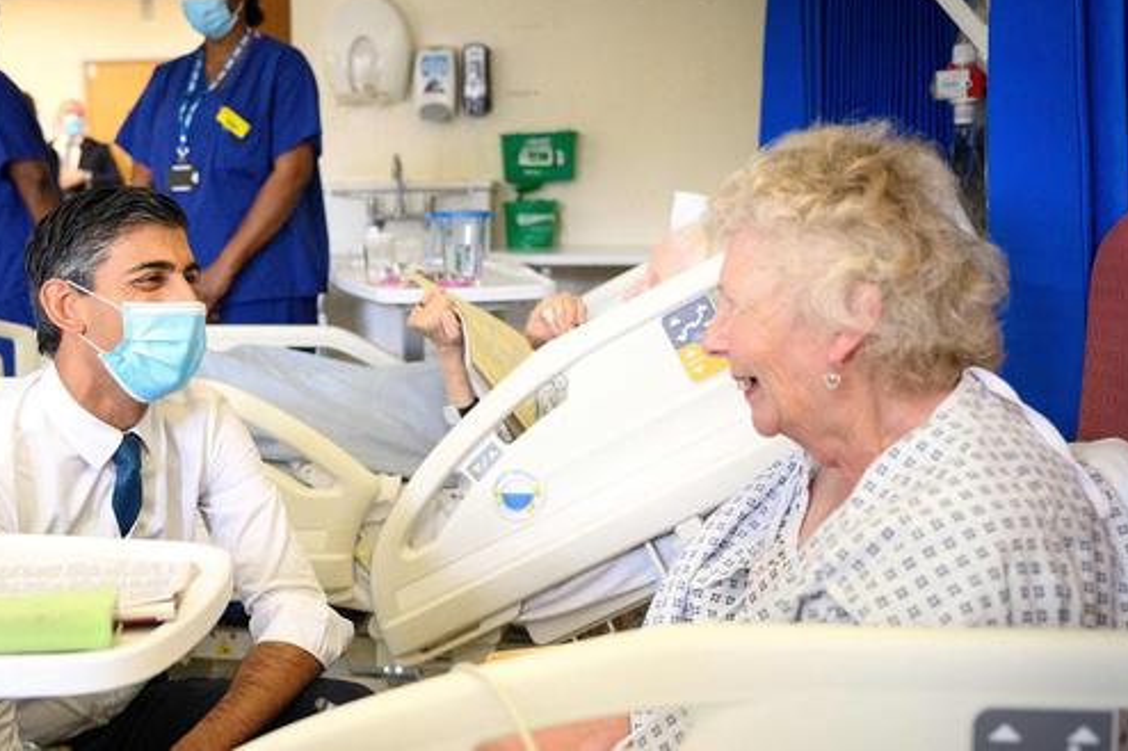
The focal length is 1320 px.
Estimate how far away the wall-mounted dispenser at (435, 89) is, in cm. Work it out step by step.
Edge pixels: (435, 46), (435, 123)
Real size ≈ 28.8 cm
Apparent size = 123 - 46 = 77 px
Distance = focal length × real size / apparent size = 1320 × 28.8 / 77 = 493.7 cm
